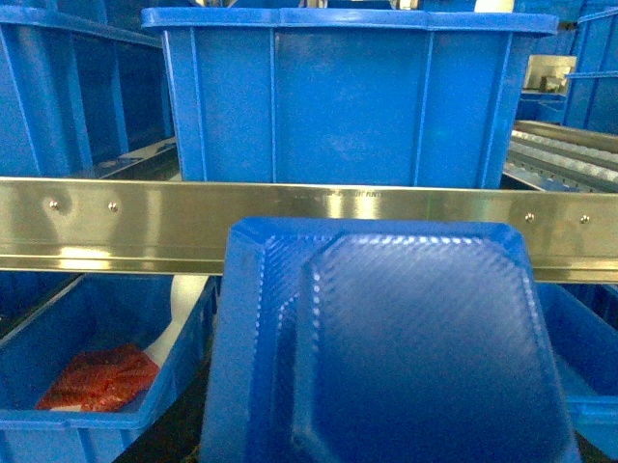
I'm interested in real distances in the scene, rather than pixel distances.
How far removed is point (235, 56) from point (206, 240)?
0.531 ft

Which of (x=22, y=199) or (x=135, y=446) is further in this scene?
(x=22, y=199)

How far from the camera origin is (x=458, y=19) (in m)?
0.31

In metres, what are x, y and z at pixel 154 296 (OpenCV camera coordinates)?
(-0.429, 0.144, 1.020)

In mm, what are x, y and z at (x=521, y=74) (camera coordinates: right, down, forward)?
(179, -147, 340)

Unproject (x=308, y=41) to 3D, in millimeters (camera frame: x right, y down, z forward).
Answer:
(-8, -166, 321)

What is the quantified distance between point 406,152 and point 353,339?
320 millimetres

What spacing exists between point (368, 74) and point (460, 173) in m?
0.13

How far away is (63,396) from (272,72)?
0.83 metres

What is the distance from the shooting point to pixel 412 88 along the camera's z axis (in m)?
0.34

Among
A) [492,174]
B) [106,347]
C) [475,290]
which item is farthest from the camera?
[106,347]

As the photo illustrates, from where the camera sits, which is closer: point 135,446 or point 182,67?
point 135,446

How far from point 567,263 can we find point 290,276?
40.4 cm

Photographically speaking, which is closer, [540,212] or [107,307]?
[540,212]

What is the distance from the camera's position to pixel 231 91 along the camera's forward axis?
33.5 centimetres

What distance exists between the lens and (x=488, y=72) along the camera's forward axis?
33.5cm

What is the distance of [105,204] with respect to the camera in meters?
0.34

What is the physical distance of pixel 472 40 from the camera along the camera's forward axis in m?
0.32

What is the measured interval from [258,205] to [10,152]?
0.25 m

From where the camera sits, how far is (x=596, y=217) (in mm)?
372

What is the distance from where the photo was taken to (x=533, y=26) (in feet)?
1.03

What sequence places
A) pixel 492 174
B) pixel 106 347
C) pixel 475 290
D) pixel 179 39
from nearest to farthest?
pixel 475 290 < pixel 179 39 < pixel 492 174 < pixel 106 347

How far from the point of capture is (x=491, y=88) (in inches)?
13.40
